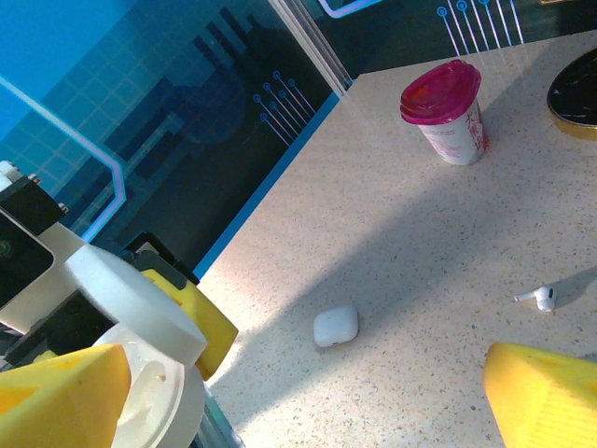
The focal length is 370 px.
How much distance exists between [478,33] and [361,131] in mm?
247

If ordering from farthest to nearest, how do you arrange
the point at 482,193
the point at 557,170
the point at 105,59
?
the point at 105,59 → the point at 482,193 → the point at 557,170

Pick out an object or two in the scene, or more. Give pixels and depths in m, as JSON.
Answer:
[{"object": "speckled beige table", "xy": [420, 215], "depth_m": 0.484}]

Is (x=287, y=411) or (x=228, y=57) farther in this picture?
(x=228, y=57)

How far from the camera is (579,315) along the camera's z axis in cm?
30.6

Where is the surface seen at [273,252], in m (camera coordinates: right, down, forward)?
(-0.046, 0.044, 0.647)

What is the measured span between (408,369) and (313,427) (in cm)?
12.3

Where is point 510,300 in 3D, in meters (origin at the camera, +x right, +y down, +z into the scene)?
(0.203, 0.069, 0.348)

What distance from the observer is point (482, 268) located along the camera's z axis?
0.39 m

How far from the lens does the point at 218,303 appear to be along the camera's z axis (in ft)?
2.15

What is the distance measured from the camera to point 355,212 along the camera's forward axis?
572 mm

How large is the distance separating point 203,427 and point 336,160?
49.6 cm

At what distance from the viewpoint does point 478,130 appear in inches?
17.79

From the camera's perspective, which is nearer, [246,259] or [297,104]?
[246,259]

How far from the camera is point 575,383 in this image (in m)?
0.07

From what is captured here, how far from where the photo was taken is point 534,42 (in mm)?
548

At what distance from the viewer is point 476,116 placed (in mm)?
440

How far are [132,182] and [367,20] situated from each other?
22.19 inches
